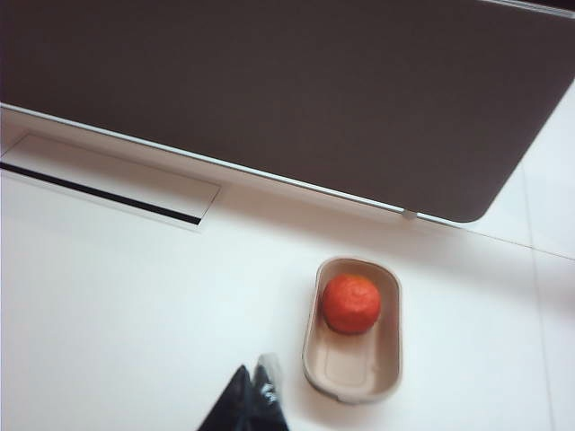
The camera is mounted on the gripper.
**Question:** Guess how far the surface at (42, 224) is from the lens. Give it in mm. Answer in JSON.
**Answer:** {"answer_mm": 582}

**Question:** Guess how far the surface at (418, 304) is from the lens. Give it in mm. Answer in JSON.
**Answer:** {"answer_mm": 554}

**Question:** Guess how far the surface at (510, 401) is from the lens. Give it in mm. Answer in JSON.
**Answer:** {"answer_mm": 484}

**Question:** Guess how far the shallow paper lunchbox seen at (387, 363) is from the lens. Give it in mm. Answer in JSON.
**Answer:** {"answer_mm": 473}

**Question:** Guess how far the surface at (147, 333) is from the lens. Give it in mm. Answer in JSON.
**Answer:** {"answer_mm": 496}

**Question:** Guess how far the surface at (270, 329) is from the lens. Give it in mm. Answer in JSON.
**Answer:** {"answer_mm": 513}

